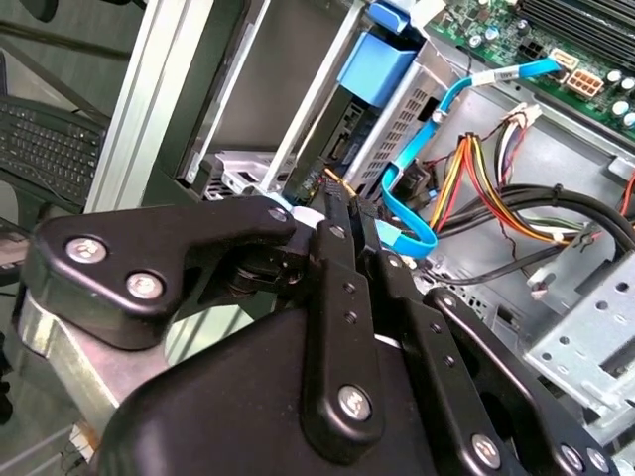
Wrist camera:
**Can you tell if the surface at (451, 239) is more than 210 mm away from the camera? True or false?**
True

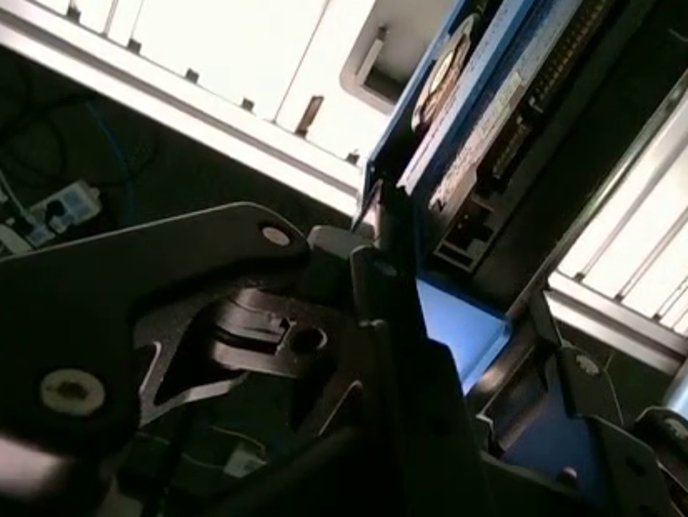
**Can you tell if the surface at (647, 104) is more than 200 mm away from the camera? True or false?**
False

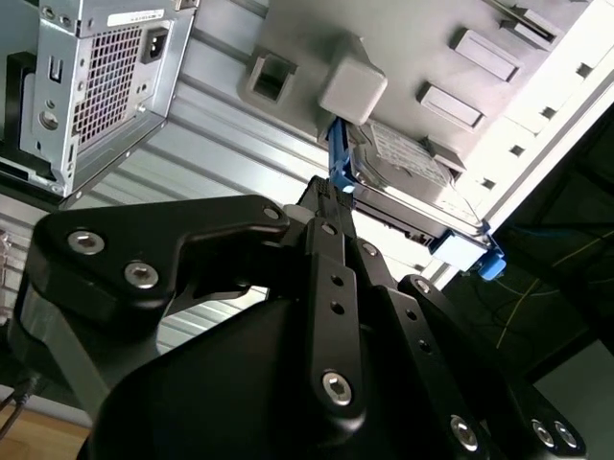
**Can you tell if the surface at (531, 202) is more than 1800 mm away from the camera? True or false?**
False

